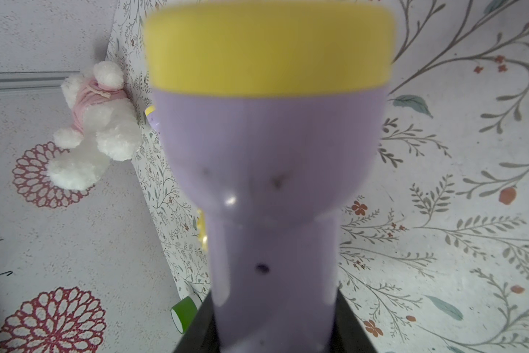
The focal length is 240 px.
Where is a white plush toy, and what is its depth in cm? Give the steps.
Position in the image: (104, 136)
Opposite edges: (88, 187), (110, 61)
Apparent span = sqrt((110 - 88)**2 + (187 - 61)**2) = 128 px
True span ~ 25.3 cm
Distance from the camera = focal length * true span / apparent span = 240 * 25.3 / 128 = 47.4 cm
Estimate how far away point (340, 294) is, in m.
0.088
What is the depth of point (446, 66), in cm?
15.8
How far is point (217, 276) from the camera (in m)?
0.067
